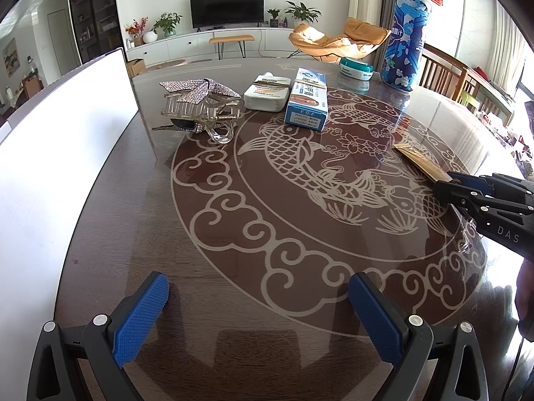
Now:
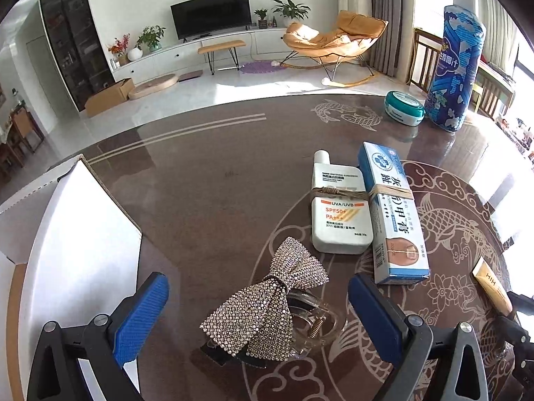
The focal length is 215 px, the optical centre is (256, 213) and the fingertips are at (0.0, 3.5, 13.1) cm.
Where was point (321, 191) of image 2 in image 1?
[256, 83]
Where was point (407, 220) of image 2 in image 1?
[314, 93]
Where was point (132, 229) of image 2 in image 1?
[133, 101]
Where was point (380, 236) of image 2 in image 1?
[290, 97]
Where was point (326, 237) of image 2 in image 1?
[250, 94]
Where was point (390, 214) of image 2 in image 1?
[300, 88]
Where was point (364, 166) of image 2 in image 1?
[294, 76]
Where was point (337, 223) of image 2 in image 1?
[262, 92]
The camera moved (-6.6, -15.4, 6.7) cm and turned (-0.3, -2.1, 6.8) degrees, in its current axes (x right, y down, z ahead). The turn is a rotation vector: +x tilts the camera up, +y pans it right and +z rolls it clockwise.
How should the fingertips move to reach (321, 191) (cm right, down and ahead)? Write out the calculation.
Match in image 1: (256, 83)
Lens distortion: too large to triangulate
Depth ≈ 17.8 cm
Right of the camera = (x - centre x) × depth / focal length = (321 - 256) × 17.8 / 215 = 5.4 cm
Down from the camera = (y - centre y) × depth / focal length = (191 - 213) × 17.8 / 215 = -1.8 cm
Offset = (right, down, depth) - fingertips = (5.4, -1.8, 17.8) - (0.0, 3.5, 13.1) = (5.4, -5.3, 4.7) cm
Between the fingers? no
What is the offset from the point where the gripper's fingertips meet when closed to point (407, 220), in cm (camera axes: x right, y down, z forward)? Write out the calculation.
Match in image 1: (314, 93)
Lens distortion: too large to triangulate
Depth ≈ 14.5 cm
Right of the camera ≈ 12.4 cm
Down from the camera ≈ 0.6 cm
Offset = (right, down, depth) - fingertips = (12.4, 0.6, 14.5) - (0.0, 3.5, 13.1) = (12.4, -2.9, 1.4) cm
Between the fingers? no
